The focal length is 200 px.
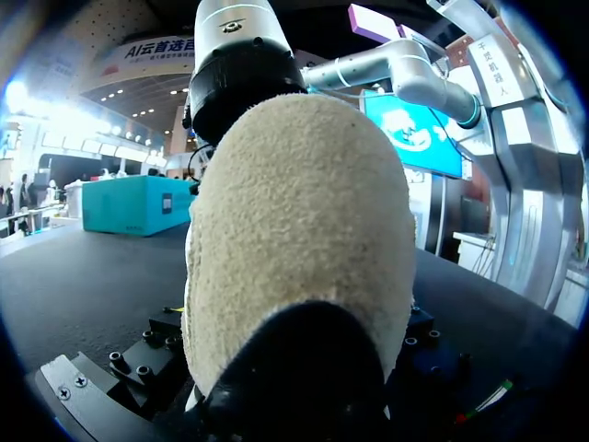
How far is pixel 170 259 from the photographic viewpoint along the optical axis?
25.2cm

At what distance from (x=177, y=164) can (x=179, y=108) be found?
1.958 metres

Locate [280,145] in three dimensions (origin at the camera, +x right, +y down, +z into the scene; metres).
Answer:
(-0.004, -0.026, 0.060)

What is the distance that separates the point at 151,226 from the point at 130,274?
0.793ft

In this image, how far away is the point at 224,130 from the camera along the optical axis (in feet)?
0.336

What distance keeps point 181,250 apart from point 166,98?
656.8cm

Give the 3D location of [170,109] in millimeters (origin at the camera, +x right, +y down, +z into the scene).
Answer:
(-3618, -3448, 4163)

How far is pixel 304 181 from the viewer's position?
0.189 feet

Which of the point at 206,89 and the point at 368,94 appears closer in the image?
the point at 206,89

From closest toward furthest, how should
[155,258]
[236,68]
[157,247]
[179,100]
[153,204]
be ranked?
[236,68]
[155,258]
[157,247]
[153,204]
[179,100]

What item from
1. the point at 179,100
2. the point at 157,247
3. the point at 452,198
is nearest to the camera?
the point at 157,247

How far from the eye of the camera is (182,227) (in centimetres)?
48.1

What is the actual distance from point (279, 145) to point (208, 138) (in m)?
0.074

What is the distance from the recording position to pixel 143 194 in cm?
33.7

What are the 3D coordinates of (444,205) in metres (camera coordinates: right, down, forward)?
(1.527, -0.198, 1.514)

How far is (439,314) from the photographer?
13.6 cm

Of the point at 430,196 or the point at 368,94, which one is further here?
the point at 430,196

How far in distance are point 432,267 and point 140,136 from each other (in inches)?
266.61

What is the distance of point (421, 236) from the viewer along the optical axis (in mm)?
1842

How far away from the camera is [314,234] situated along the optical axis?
2.18 inches

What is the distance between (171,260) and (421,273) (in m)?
0.379

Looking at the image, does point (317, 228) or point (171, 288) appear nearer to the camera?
point (317, 228)

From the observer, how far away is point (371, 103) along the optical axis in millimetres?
1327
